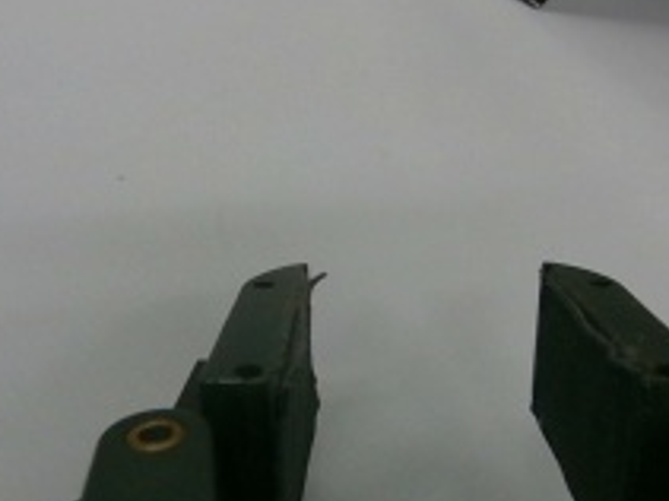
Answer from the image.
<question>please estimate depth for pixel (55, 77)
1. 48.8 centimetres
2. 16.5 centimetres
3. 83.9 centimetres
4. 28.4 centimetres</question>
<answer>2.</answer>
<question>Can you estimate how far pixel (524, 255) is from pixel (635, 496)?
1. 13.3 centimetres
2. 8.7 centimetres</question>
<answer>2.</answer>
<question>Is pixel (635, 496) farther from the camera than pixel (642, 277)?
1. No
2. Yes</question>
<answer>1.</answer>
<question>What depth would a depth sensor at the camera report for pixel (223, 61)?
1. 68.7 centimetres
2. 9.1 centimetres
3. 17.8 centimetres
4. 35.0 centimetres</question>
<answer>3.</answer>
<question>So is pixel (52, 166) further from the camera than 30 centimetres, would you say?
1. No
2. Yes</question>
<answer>1.</answer>
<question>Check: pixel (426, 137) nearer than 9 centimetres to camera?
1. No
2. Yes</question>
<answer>1.</answer>
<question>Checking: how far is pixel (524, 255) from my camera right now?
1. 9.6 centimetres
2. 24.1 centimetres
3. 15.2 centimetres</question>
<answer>3.</answer>
